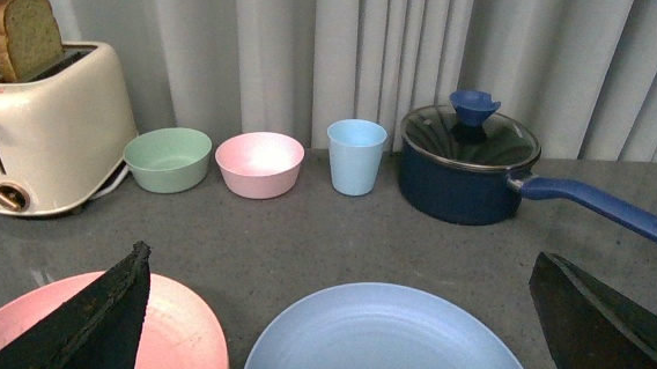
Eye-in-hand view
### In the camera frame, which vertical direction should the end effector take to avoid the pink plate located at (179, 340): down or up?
up

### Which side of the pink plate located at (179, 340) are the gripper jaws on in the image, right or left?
right

